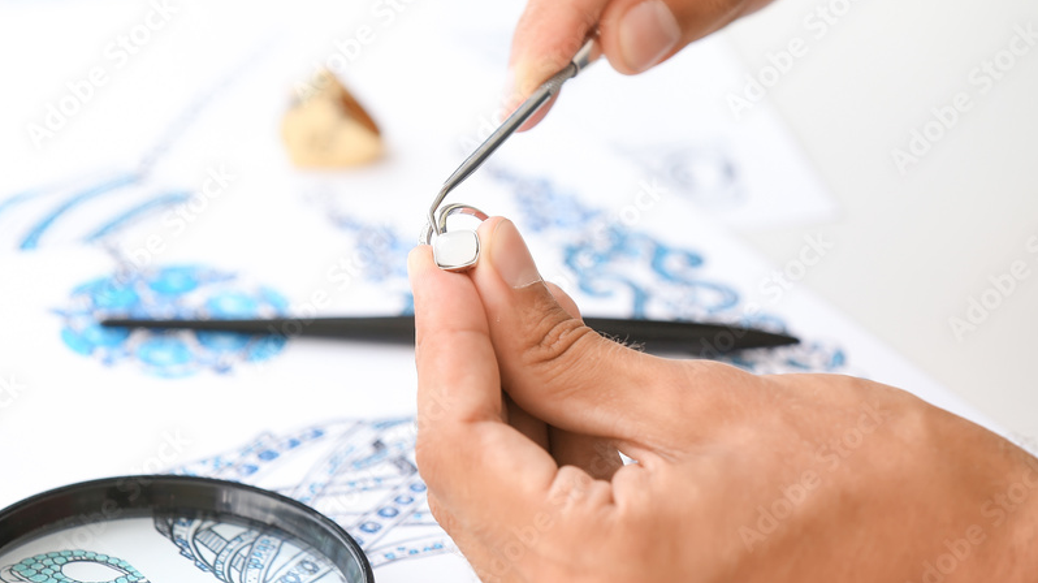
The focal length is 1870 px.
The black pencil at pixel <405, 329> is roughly 6 millimetres across.
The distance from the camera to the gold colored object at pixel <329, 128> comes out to 542 millimetres.
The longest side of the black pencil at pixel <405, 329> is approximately 173 millimetres.
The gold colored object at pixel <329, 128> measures 25 millimetres across.
